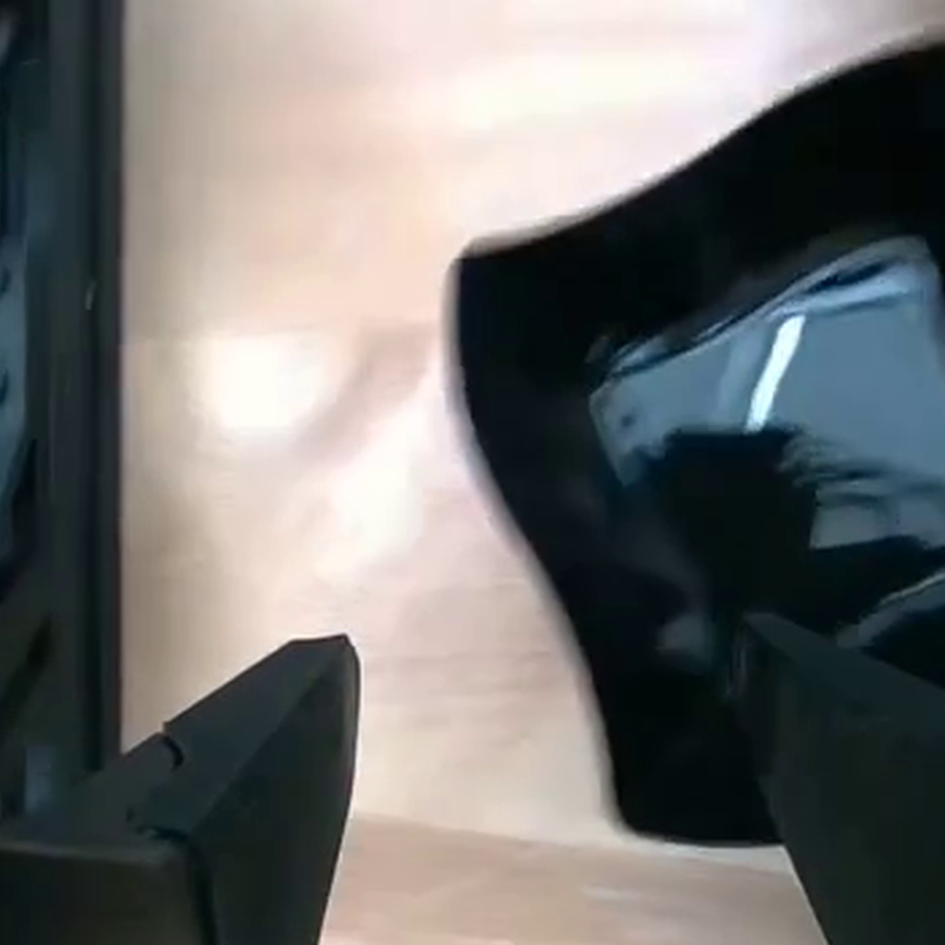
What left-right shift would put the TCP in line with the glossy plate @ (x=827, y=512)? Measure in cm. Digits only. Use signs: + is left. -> -5
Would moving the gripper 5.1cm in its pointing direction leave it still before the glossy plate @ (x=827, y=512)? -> no
